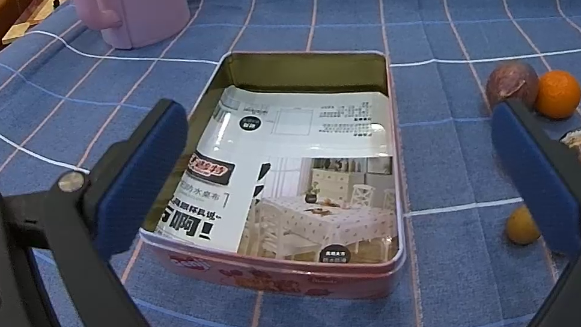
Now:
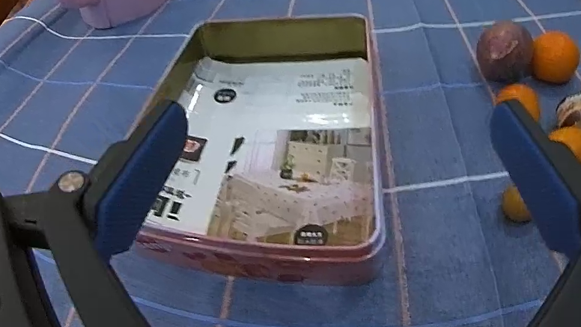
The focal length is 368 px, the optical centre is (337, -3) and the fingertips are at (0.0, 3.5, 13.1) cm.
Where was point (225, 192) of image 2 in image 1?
[253, 215]
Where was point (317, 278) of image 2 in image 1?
[341, 293]
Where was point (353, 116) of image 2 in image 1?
[372, 146]
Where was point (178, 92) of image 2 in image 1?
[206, 119]
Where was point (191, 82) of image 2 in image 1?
[218, 109]
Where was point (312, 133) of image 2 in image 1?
[334, 161]
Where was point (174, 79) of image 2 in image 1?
[202, 107]
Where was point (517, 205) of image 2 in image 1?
[521, 227]
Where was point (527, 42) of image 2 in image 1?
[533, 81]
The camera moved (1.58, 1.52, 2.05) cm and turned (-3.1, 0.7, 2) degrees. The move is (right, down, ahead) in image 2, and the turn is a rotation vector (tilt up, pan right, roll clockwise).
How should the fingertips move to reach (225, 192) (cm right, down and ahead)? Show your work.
Same point in image 1: (253, 215)
Lens distortion: too large to triangulate
Depth by eye ≈ 20.0 cm
Right of the camera ≈ -7.1 cm
Down from the camera ≈ 12.3 cm
From the fingertips = (right, down, depth) − fingertips = (-7.1, 12.3, 20.0) − (0.0, 3.5, 13.1) = (-7.1, 8.8, 6.9) cm
Between the fingers? no
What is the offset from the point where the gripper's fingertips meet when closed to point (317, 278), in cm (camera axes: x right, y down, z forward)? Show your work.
Same point in image 1: (341, 293)
Lens distortion: too large to triangulate
Depth by eye ≈ 14.0 cm
Right of the camera ≈ -1.0 cm
Down from the camera ≈ 13.6 cm
From the fingertips = (right, down, depth) − fingertips = (-1.0, 13.6, 14.0) − (0.0, 3.5, 13.1) = (-1.0, 10.1, 0.9) cm
Between the fingers? no
